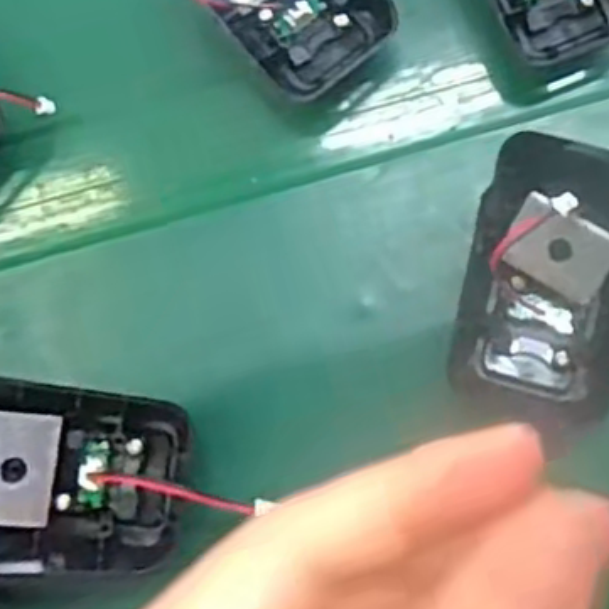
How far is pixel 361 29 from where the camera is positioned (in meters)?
0.293

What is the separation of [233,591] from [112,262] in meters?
0.138

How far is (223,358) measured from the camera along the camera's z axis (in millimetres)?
289

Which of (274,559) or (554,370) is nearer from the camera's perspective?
(274,559)

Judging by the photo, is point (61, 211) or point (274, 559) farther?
point (61, 211)

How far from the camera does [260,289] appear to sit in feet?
0.959

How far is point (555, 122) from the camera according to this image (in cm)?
28.2

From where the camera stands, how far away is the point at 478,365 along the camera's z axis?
0.270 m

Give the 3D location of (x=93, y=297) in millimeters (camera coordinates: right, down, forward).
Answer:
(-58, -3, 292)

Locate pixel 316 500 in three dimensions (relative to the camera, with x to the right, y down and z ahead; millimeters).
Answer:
(2, 33, 177)

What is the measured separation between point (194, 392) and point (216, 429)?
0.012 metres

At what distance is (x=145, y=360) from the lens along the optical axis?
0.287 metres

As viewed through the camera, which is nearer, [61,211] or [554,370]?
[554,370]

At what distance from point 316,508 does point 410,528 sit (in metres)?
0.016

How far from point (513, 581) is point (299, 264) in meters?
0.149

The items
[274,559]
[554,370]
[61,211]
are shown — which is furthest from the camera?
[61,211]

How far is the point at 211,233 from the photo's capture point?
0.295m

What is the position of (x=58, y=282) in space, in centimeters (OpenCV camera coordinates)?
(-6.8, -0.7, 29.3)

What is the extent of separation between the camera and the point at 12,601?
0.290m

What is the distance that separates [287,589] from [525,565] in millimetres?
41

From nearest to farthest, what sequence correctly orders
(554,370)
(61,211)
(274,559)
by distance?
(274,559)
(554,370)
(61,211)

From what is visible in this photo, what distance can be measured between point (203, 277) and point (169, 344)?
21 mm

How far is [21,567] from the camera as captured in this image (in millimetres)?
269
